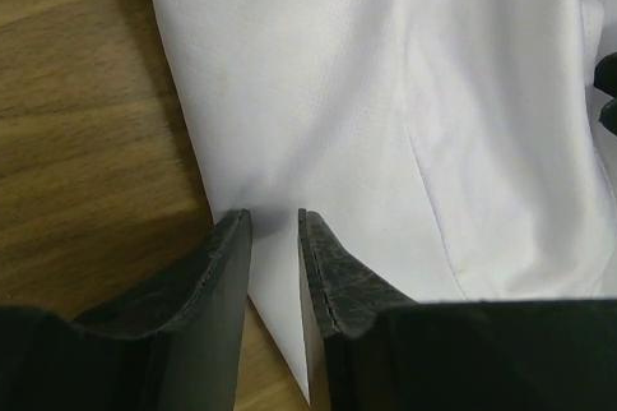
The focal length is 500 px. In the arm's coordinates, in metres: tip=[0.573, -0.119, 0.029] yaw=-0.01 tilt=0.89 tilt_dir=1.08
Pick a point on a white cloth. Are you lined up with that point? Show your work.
White cloth: at (385, 38)
Where the gripper would land, going straight down: (267, 216)
Gap right in the image ~ 0.040 m
Gap up in the image ~ 0.053 m
Image right, in the arm's axes = (cos(yaw), sin(yaw)) = (cos(-0.01), sin(-0.01)) = (1.000, -0.010)
Image up, in the arm's axes = (-sin(yaw), cos(yaw)) = (0.010, 1.000)
Move = gap right * image right + gap up * image up = 0.040 * (1.000, -0.010) + 0.053 * (0.010, 1.000) = (0.041, 0.053) m
Target = tip + move = (0.573, -0.119) + (0.041, 0.053) = (0.614, -0.066) m
Length of the move = sqrt(0.041**2 + 0.053**2) = 0.067 m
Lined up (within 0.02 m)? 0.067 >= 0.02, so no
